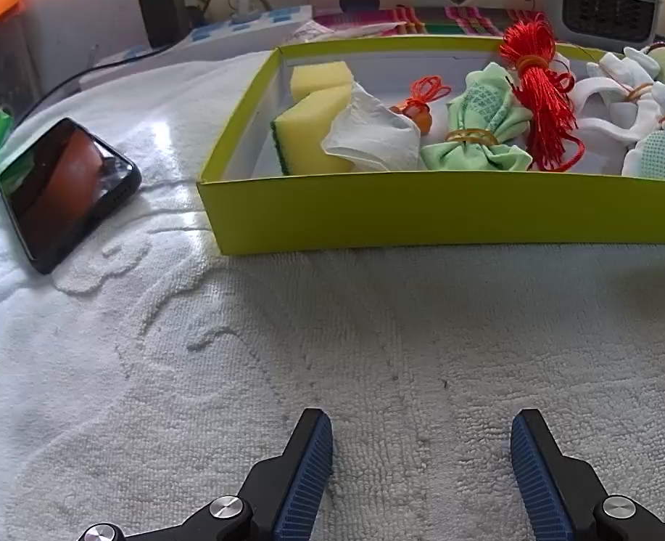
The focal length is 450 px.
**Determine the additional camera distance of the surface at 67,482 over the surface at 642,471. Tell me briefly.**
0.025 m more distance.

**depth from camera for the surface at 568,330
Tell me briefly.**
0.132 m from the camera.

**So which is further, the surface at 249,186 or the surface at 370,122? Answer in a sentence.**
The surface at 370,122 is further away.

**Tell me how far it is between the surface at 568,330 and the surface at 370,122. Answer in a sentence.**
It's about 0.110 m.

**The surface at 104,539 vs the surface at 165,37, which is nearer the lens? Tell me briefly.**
The surface at 104,539, by the look of it.

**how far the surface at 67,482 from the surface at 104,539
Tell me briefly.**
Just about 0.073 m.

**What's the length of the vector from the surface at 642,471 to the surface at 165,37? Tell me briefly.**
Roughly 0.500 m in a straight line.

